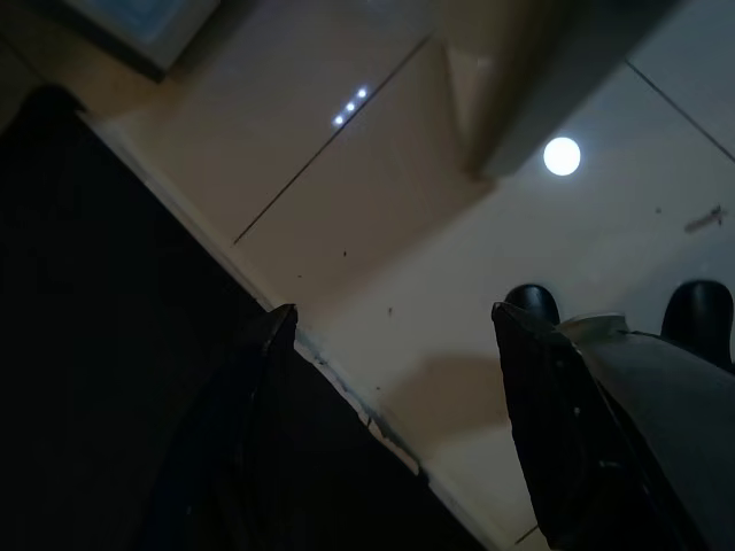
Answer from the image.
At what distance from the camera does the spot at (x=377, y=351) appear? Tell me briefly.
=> It's about 0.683 m away.
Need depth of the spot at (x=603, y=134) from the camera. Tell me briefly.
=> Estimated at 0.616 m.
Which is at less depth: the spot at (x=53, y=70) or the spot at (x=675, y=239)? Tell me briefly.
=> The spot at (x=675, y=239), by the look of it.
